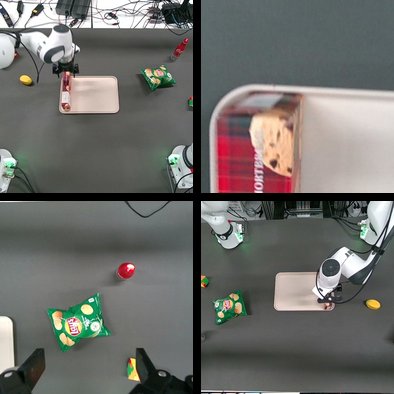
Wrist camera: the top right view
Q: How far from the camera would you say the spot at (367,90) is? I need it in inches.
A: 9.3in
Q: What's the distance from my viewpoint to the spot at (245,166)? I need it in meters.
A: 0.162m
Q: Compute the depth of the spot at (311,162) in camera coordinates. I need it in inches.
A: 9.4in
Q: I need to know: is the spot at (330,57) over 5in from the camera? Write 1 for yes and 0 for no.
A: 1
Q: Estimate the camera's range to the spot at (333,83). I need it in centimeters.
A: 23.8cm
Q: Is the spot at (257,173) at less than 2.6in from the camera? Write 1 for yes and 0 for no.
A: 0
